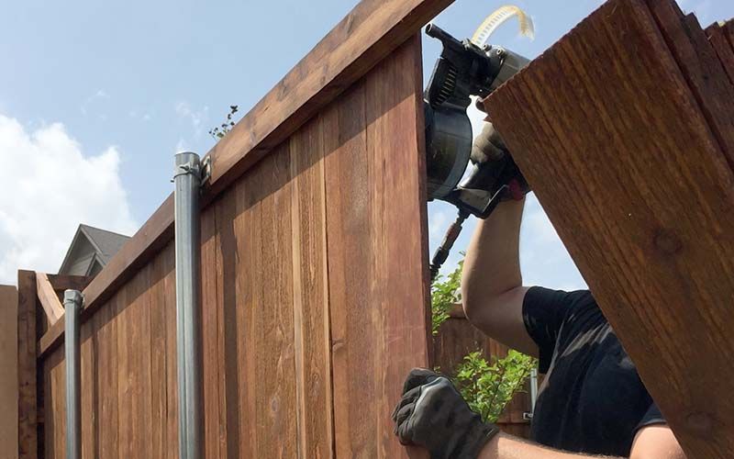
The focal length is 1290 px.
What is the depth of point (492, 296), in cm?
226.3
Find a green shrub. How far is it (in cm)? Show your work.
Position in the image: (474, 365)
Edge pixels: (436, 279), (506, 406)
Size in the image = √((506 − 436)² + (406 − 279)²) = 145 px
True size ≈ 41.8 cm
Depth = focal length × true size / size in the image = 1290 × 41.8 / 145 = 371.9 cm
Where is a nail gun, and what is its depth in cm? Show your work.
Position in the image: (455, 128)
Edge pixels: (431, 281), (468, 40)
Size in the image = √((468 − 431)² + (281 − 40)²) = 244 px
True size ≈ 34.6 cm
Depth = focal length × true size / size in the image = 1290 × 34.6 / 244 = 182.9 cm
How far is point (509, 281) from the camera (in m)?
2.25
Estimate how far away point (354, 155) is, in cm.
178.4
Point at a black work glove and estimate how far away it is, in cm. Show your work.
Position in the image: (495, 167)
Edge pixels: (479, 134), (515, 199)
Size in the image = √((515 − 479)² + (199 − 134)²) = 74 px
True size ≈ 11.7 cm
Depth = focal length × true size / size in the image = 1290 × 11.7 / 74 = 204.0 cm
